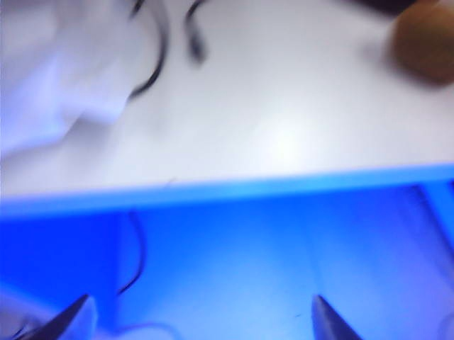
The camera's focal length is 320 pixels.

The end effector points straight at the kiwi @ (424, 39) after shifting six inches right and two inches up.
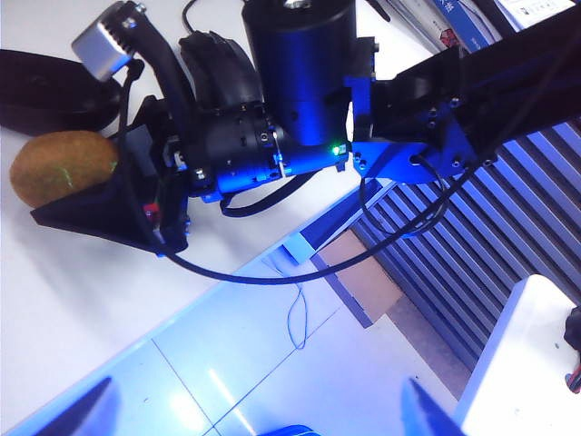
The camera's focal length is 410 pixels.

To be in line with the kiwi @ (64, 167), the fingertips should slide five inches left.
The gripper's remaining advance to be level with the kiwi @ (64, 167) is seven inches.
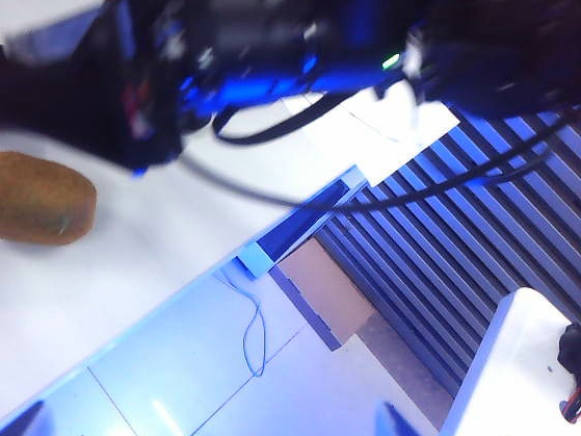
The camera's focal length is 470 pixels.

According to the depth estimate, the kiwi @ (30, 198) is ten inches from the camera.
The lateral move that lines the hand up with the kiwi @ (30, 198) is five inches left.
